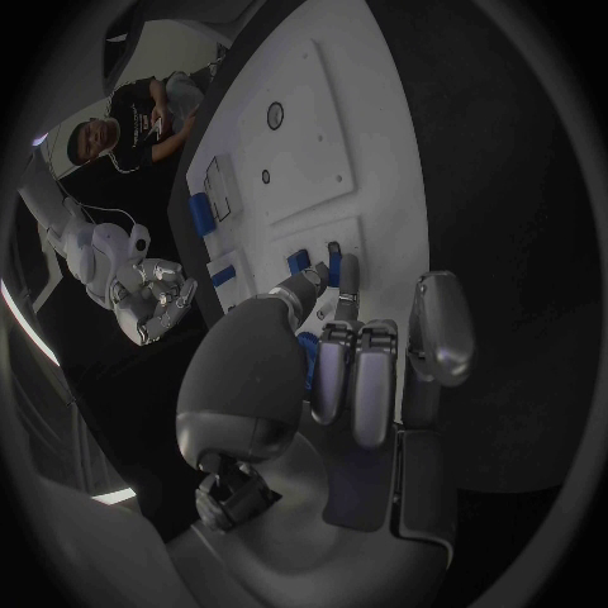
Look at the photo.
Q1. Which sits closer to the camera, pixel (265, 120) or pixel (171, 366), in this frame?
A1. Pixel (265, 120).

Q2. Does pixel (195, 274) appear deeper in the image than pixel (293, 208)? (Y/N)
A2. Y.

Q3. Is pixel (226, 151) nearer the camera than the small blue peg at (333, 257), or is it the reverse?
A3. The small blue peg at (333, 257).

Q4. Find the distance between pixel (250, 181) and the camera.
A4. 7.2 inches.

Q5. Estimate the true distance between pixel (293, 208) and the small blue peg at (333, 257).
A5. 2.2 inches.

